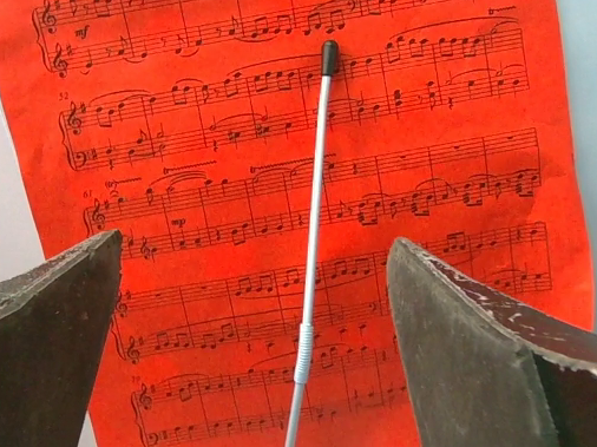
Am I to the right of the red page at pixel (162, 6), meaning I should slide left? yes
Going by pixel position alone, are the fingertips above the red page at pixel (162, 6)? no
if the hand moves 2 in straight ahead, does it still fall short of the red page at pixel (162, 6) yes
